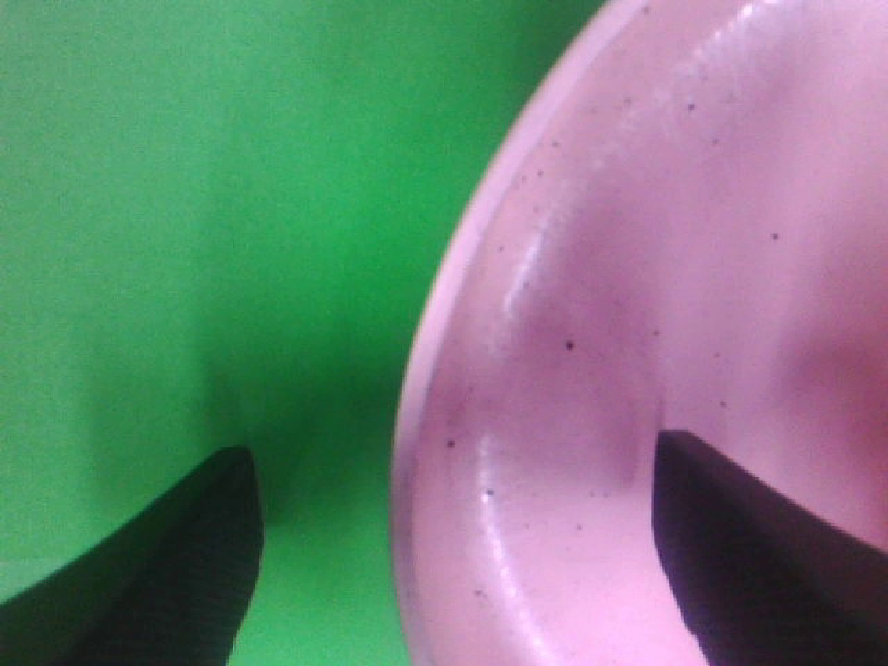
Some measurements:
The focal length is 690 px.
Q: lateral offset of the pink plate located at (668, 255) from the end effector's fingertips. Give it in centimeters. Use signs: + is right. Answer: +3.7
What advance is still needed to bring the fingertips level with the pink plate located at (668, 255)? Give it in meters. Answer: 0.007
